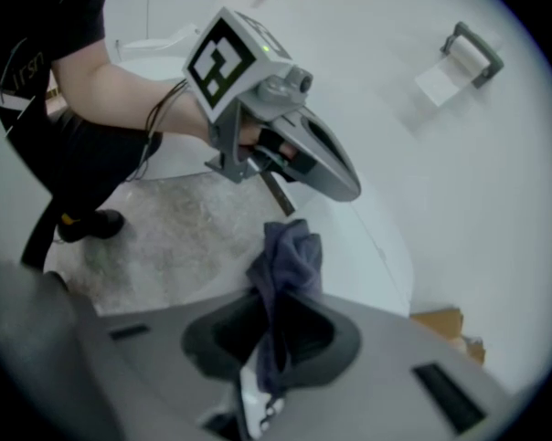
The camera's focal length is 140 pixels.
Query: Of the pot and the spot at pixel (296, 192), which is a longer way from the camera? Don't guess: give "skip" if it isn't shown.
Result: skip
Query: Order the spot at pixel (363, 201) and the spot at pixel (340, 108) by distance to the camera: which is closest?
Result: Pretty sure it's the spot at pixel (363, 201).
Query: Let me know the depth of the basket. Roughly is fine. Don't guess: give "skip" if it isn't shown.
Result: skip
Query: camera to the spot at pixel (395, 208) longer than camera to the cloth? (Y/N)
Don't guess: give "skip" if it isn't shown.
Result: Y
